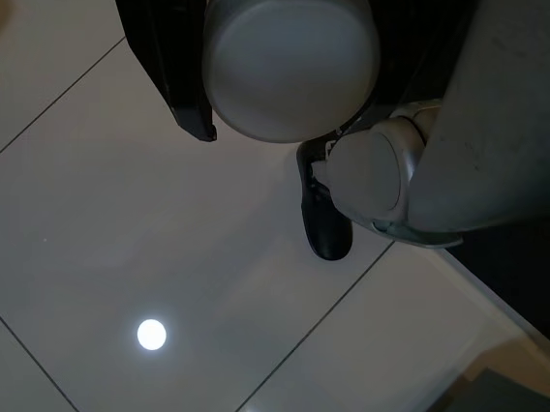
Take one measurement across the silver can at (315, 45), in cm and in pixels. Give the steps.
Actual size: about 3.4 cm
Opposite edges: (203, 45), (379, 45)
Size in the image = 379 - 203 = 176 px
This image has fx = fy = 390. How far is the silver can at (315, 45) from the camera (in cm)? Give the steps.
Depth = focal length * actual size / size in the image = 390 * 3.4 / 176 = 7.5 cm
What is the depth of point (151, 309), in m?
0.560
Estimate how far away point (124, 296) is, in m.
0.565
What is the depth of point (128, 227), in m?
0.579
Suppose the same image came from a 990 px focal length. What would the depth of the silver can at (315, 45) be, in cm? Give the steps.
Depth = focal length * actual size / size in the image = 990 * 3.4 / 176 = 19.1 cm
